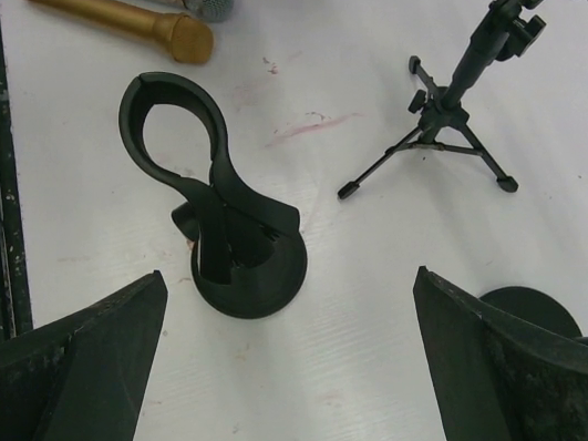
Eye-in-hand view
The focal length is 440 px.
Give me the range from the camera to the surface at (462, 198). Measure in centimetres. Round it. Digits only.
44
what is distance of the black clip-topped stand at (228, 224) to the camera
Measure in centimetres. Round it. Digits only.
20
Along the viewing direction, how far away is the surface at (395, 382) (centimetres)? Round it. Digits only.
39
